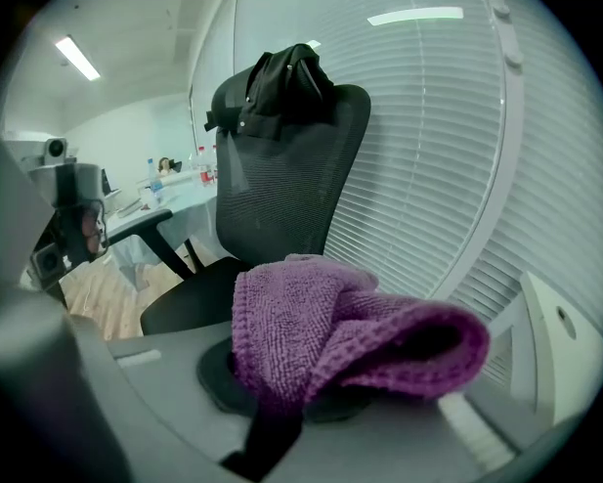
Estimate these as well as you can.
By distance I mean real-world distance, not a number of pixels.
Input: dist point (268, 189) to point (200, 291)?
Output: 443 mm.
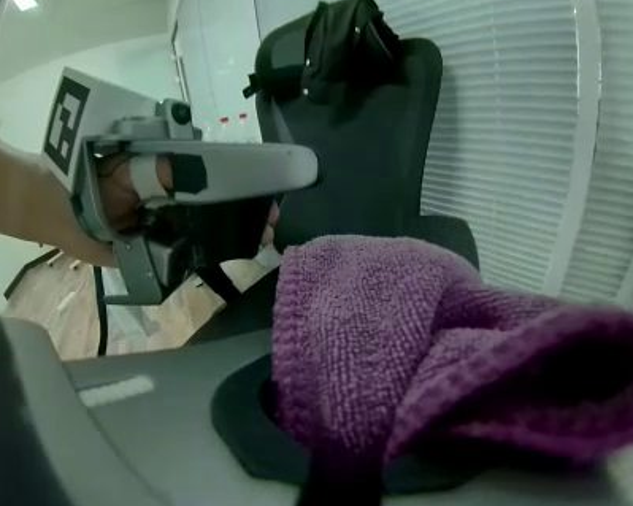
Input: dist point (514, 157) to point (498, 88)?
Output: 151 mm.
